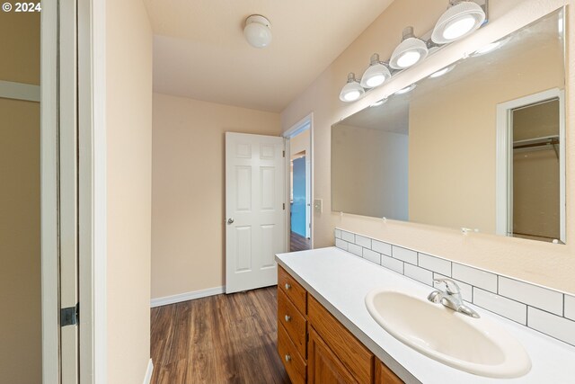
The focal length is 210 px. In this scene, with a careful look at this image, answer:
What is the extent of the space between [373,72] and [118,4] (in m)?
1.26

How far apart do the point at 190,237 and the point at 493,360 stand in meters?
2.55

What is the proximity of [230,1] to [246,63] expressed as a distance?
1.94 ft

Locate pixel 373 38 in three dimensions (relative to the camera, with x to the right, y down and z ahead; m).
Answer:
(0.55, -0.98, 1.35)

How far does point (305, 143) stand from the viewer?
4.41m

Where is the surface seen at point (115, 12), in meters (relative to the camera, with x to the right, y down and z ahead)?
(-0.69, -0.72, 0.85)

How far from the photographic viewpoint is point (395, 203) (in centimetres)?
123

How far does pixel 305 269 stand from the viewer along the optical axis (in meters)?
1.22

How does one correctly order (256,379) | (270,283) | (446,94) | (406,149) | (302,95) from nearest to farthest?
(446,94)
(406,149)
(256,379)
(302,95)
(270,283)

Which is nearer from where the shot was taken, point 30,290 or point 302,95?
point 30,290

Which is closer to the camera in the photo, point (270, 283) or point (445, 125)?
point (445, 125)

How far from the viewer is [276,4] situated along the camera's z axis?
1.23 metres

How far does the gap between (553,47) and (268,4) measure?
4.18ft

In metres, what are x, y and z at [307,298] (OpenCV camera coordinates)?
(0.10, 0.54, 1.09)

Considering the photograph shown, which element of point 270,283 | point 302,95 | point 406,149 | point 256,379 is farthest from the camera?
point 270,283

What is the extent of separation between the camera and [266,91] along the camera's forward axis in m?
2.30

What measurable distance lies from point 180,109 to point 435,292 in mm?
2768

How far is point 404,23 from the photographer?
1.14m

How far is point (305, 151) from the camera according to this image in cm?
442

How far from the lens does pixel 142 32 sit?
4.01 ft

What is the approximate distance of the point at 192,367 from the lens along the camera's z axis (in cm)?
152

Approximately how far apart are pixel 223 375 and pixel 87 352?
1081 millimetres

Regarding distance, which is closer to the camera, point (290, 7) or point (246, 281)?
point (290, 7)
